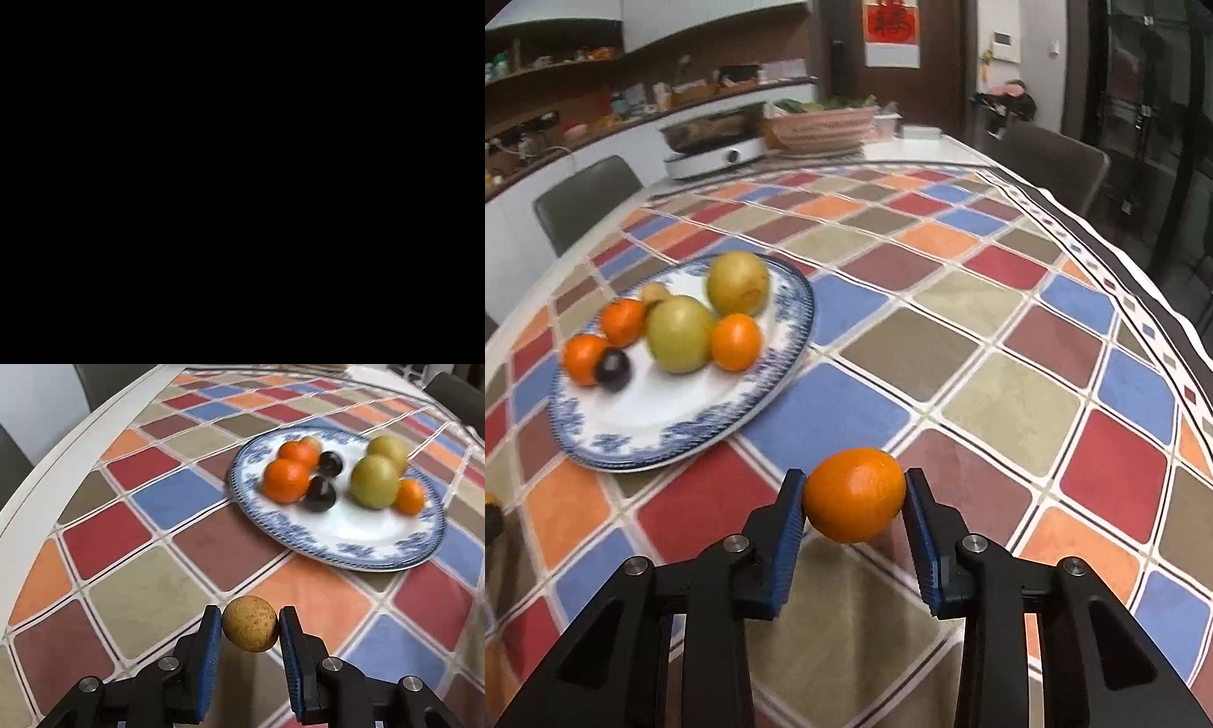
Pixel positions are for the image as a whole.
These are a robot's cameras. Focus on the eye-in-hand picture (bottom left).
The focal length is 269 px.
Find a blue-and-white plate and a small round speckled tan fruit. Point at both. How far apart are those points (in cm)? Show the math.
Blue-and-white plate: at (375, 551), depth ≈ 18.6 cm
Small round speckled tan fruit: at (251, 624), depth ≈ 11.3 cm
Difference across the image ≈ 9.9 cm
Depth difference = 18.6 - 11.3 = 7.3 cm
Total distance = √(difference across the image² + depth difference²) = √(9.9² + 7.3²) = 12.3 cm
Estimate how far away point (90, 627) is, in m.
0.150
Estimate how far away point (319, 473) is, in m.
0.257
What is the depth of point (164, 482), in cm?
24.8
